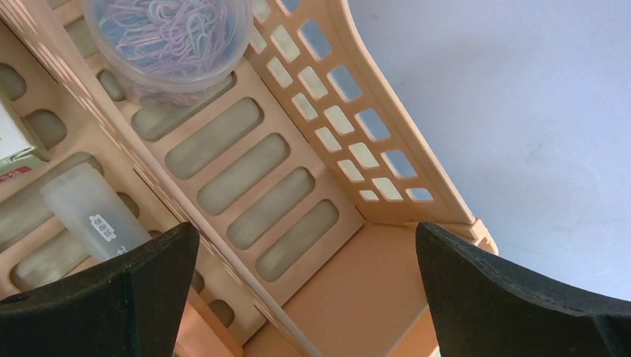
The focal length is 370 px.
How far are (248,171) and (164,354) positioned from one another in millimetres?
128

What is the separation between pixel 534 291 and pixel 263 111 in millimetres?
182

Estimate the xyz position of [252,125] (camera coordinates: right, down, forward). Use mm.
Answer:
(-38, -32, 229)

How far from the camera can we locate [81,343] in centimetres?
7.2

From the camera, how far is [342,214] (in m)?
0.248

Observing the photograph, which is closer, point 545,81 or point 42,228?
point 42,228

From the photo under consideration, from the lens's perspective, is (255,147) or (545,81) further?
(545,81)

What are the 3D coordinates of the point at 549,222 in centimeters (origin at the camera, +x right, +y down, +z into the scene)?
(16.5, 3.1, 26.1)

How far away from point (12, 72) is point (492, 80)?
283 millimetres

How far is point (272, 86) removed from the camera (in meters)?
0.227

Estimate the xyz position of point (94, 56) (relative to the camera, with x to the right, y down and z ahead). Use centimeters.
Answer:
(-11.0, -6.1, 18.5)

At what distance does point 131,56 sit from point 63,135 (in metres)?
0.054

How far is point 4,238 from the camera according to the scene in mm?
173

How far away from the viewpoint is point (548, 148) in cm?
27.1

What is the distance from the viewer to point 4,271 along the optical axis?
173 millimetres

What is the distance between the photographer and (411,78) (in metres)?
0.241

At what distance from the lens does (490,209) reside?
25.0 cm

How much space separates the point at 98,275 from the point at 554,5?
1.159ft

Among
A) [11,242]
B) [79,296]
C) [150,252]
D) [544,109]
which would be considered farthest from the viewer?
[544,109]

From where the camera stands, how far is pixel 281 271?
229 mm

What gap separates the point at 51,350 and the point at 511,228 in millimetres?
260

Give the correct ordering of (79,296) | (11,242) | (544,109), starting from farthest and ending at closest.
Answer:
(544,109) > (11,242) > (79,296)
